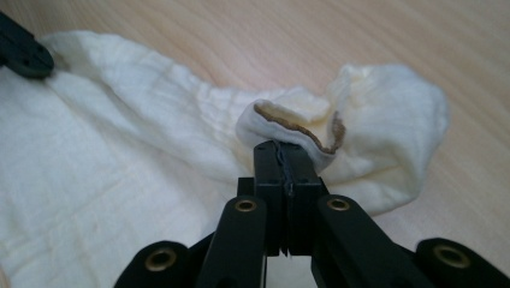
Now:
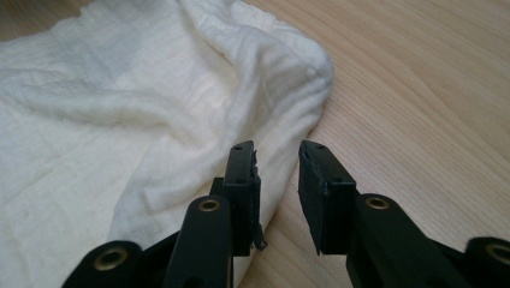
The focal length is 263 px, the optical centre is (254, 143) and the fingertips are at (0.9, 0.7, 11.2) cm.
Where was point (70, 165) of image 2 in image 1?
[136, 177]
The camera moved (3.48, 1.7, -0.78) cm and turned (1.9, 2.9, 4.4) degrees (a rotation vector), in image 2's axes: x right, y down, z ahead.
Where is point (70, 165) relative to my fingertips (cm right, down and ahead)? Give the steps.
Match in image 1: (136, 177)
Lens distortion: small
With the camera's turn undone = (136, 177) rotated by (-1.9, -2.9, -4.4) degrees = (122, 197)
Disparity in x = 122 - 70 = 52 px
Pixels from centre = 122 - 254 = -132 px
Depth = (focal length * move right - pixels from centre * move ahead) / disparity = (263 * 3.48 - (-132) * (-0.78)) / 52 = (915.24 - 102.96) / 52 = 812.28 / 52 = 15.6 cm
Right of the camera ≈ -11.1 cm
Down from the camera ≈ 1.3 cm
From the fingertips = (right, down, depth) - fingertips = (-11.1, 1.3, 15.6) - (0.9, 0.7, 11.2) = (-12.0, 0.6, 4.4) cm
Between the fingers? no
